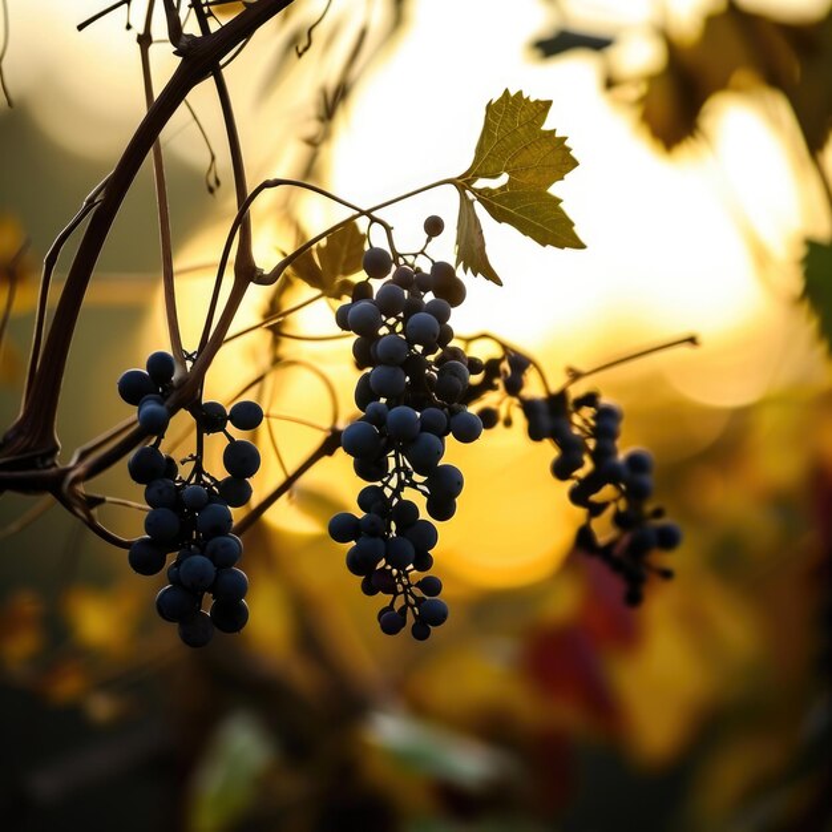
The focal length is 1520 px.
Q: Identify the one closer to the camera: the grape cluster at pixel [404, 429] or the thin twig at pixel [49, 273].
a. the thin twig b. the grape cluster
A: b
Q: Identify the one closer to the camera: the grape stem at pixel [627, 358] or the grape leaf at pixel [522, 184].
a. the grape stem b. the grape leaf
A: b
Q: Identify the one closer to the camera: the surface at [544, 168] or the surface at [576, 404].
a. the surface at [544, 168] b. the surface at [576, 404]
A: a
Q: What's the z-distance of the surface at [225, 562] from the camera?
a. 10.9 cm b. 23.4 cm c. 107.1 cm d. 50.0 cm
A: d
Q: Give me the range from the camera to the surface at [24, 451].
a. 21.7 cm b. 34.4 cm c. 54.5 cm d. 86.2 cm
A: c
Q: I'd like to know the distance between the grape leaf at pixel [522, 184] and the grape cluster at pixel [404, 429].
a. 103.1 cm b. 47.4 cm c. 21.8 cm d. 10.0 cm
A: d
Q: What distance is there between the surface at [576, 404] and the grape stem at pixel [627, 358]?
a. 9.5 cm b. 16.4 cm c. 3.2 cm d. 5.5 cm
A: c
